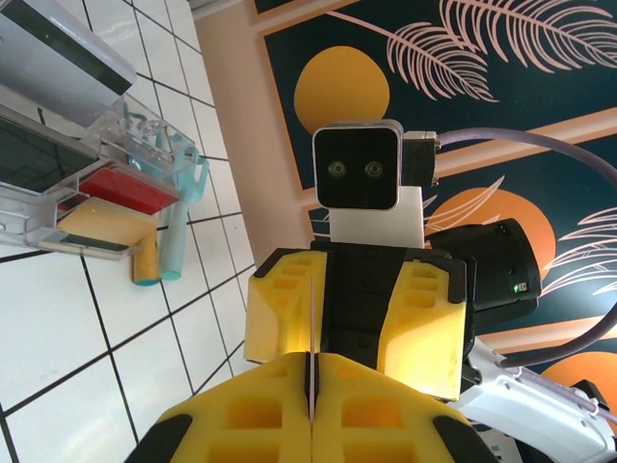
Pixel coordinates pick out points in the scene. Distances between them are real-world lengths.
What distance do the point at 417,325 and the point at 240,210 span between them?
61.4 centimetres

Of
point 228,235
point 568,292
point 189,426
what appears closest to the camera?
point 189,426

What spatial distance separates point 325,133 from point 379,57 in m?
0.599

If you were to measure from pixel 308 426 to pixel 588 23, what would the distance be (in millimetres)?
821

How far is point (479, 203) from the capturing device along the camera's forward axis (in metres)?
0.689

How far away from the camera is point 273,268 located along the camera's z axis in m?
0.163

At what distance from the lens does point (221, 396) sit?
0.226ft

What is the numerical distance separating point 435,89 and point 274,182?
1.130 feet

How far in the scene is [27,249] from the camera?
0.942 feet

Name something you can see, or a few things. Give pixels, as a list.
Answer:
- clear tray (145, 147)

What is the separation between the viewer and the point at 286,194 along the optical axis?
75.5 cm

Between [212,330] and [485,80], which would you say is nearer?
[212,330]

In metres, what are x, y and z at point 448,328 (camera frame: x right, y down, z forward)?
(0.047, 0.031, 0.126)

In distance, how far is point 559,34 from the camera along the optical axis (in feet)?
2.079

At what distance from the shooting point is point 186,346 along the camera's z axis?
456 mm

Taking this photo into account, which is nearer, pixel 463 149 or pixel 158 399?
pixel 158 399

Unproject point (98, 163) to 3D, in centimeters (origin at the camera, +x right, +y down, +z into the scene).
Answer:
(-15.1, -5.1, 27.5)

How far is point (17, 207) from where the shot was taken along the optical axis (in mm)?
276
